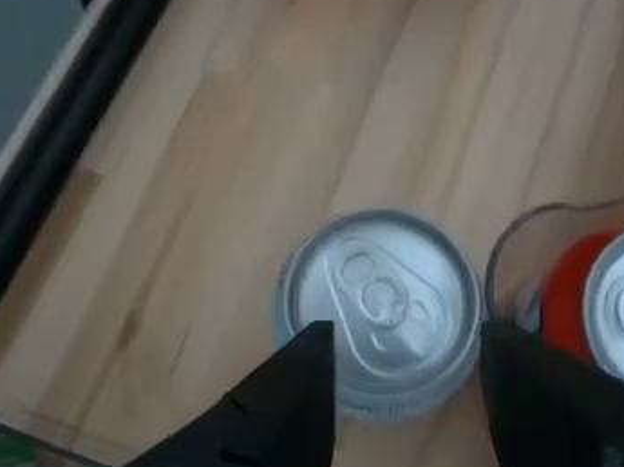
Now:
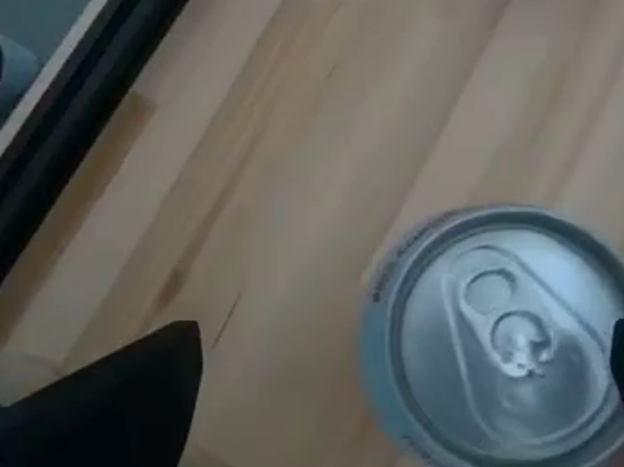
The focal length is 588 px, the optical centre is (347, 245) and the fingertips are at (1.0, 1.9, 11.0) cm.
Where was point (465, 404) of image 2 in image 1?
[350, 351]
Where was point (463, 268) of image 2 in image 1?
[338, 254]
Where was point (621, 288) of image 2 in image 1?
[450, 255]
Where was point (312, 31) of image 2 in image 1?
[227, 103]
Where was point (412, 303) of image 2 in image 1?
[304, 285]
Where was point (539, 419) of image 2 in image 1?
[405, 354]
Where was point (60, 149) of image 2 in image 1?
[22, 218]
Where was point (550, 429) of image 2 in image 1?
[414, 361]
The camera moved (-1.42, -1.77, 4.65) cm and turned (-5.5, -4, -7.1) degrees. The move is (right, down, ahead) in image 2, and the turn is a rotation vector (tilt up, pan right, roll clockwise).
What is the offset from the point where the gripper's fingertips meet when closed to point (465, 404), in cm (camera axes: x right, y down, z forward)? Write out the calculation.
Same point in image 1: (350, 351)
Lens distortion: small
With the camera's turn undone = (350, 351) rotated by (5.5, 4, 7.1) degrees = (381, 296)
Shift in y = 296 - 404 = -108 px
Pixels from centre = 296 - 245 = 51 px
Depth = (focal length × move down - pixels from centre × move ahead) / shift = (588 × (-1.77) - 51 × 4.65) / (-108) = (-1040.76 - 237.15) / (-108) = -1277.91 / (-108) = 11.8 cm
Right of the camera = (x - centre x) × depth / focal length = (465 - 347) × 11.8 / 588 = 2.4 cm
Down from the camera = (y - centre y) × depth / focal length = (404 - 245) × 11.8 / 588 = 3.2 cm
From the fingertips = (right, down, depth) - fingertips = (2.4, 3.2, 11.8) - (1.0, 1.9, 11.0) = (1.4, 1.3, 0.8) cm
Between the fingers? maybe
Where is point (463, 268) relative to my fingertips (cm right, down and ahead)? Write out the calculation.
Same point in image 1: (338, 254)
Lens distortion: small
With the camera's turn undone = (338, 254) rotated by (5.5, 4, 7.1) degrees = (382, 199)
Shift in x = 382 - 463 = -81 px
Pixels from centre = 382 - 347 = 35 px
Depth = (focal length × move right - pixels from centre × move ahead) / shift = (588 × (-1.42) - 35 × 4.65) / (-81) = (-834.96 - 162.75) / (-81) = -997.71 / (-81) = 12.3 cm
Right of the camera = (x - centre x) × depth / focal length = (463 - 347) × 12.3 / 588 = 2.4 cm
Down from the camera = (y - centre y) × depth / focal length = (268 - 245) × 12.3 / 588 = 0.5 cm
From the fingertips = (right, down, depth) - fingertips = (2.4, 0.5, 12.3) - (1.0, 1.9, 11.0) = (1.4, -1.4, 1.3) cm
Between the fingers? no
